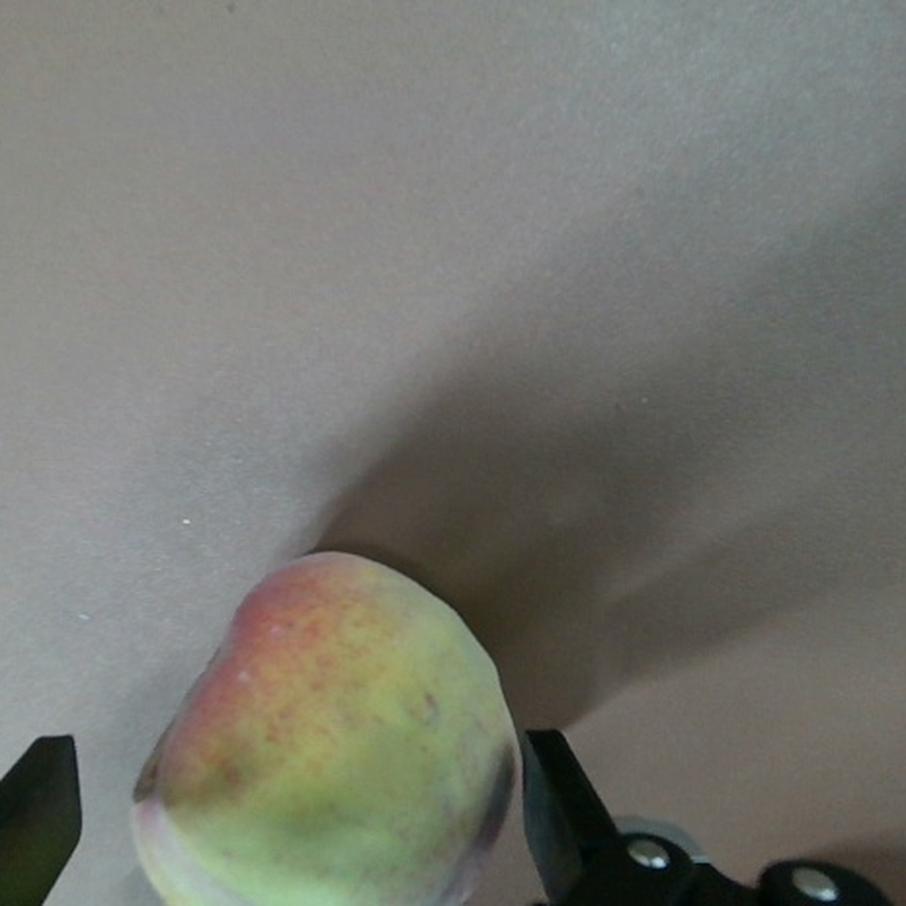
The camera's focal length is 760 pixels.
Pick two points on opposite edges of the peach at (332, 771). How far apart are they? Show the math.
Actual size ~ 6.1 cm
Edge pixels: (191, 687), (481, 860)
Size in pixels = sqrt((481 - 191)**2 + (860 - 687)**2) = 338 px
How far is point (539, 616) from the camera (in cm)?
17.0
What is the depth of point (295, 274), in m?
0.17
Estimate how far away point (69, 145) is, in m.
0.17
